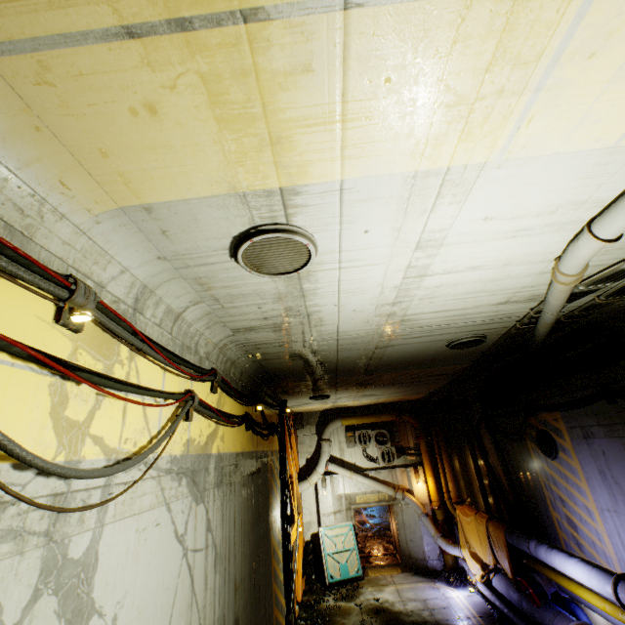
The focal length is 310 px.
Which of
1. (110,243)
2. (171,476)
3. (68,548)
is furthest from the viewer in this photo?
(171,476)

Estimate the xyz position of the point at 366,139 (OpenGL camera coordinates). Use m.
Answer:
(0.36, 1.17, -2.10)

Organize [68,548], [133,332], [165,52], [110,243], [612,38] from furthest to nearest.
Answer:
[133,332]
[110,243]
[68,548]
[612,38]
[165,52]

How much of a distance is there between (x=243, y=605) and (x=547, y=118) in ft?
25.2

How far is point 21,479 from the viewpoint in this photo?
6.10 ft

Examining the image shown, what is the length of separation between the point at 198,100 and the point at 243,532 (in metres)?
6.72

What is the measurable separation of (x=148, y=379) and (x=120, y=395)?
724 mm

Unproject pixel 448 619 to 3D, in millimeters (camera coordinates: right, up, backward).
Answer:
(4278, -9644, -9812)

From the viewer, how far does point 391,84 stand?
179 centimetres

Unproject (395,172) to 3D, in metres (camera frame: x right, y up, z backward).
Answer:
(0.63, 1.07, -2.38)

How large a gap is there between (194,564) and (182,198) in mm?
4248

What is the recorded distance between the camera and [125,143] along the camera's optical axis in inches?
77.4

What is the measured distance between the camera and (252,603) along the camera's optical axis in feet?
19.3

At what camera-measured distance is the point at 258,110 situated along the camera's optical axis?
1.86 m

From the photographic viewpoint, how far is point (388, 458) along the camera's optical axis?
50.1 feet

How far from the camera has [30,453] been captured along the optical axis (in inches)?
70.4

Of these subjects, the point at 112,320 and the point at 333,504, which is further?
the point at 333,504

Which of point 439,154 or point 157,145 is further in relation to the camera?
point 439,154

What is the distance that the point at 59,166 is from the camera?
2.04 m

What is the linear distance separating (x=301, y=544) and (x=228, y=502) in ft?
35.9

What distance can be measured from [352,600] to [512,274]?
44.6ft

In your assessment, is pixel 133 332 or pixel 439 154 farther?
pixel 133 332

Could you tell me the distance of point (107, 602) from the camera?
2.41 metres
